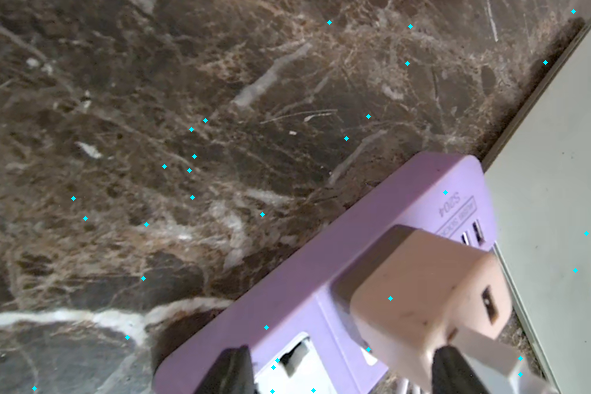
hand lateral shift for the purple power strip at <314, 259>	0.4 in left
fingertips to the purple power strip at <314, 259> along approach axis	2.2 in
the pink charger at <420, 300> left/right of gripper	right
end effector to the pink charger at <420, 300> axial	1.0 in
